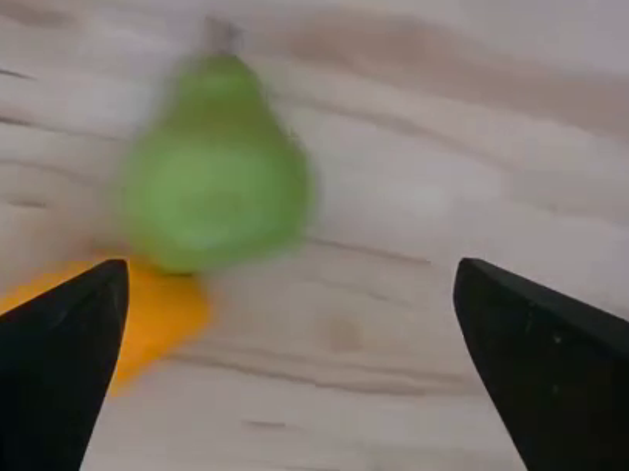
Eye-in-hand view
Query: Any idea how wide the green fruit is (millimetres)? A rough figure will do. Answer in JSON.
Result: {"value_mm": 66}
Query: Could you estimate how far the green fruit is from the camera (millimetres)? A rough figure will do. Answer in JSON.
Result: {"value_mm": 176}
